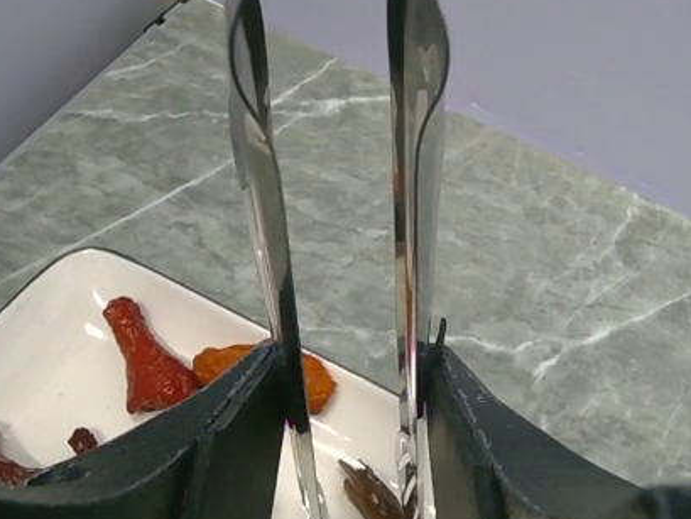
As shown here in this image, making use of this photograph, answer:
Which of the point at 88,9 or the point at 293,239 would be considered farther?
the point at 88,9

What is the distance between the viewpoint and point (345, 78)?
18.01 inches

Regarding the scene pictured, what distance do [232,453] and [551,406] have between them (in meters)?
0.280

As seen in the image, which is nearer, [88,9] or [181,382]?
[181,382]

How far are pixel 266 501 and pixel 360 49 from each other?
1.270 feet

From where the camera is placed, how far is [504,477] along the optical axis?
2.90 inches

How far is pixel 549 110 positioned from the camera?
0.426 metres

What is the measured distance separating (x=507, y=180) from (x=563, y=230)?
0.049 m

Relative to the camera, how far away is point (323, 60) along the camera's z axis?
467 millimetres

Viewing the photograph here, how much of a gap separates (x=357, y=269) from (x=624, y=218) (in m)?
0.181

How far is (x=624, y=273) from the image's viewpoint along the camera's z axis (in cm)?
39.3

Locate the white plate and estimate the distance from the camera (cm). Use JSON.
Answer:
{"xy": [48, 359], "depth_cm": 30.8}

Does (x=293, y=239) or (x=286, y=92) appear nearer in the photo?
(x=293, y=239)

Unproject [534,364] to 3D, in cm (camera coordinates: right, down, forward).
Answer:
(10.3, 5.7, 35.4)

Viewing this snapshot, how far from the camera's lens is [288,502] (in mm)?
292

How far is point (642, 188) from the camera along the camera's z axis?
1.408 ft

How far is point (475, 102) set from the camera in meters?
0.449

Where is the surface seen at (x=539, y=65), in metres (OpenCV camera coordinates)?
(0.121, -0.121, 0.408)
